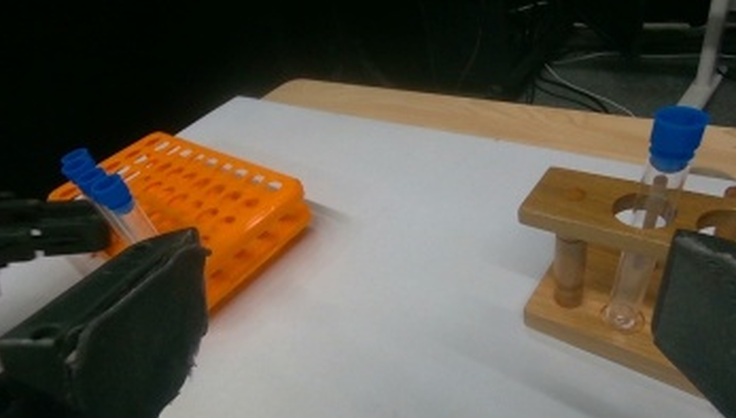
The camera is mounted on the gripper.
Measured from the camera, the orange rack at (219,194) is 35.9 cm away.
Comparing the spot at (662,15) with the wooden rack at (580,211), the nearer to the camera is the wooden rack at (580,211).
The spot at (155,111) is at a depth of 112.5 cm.
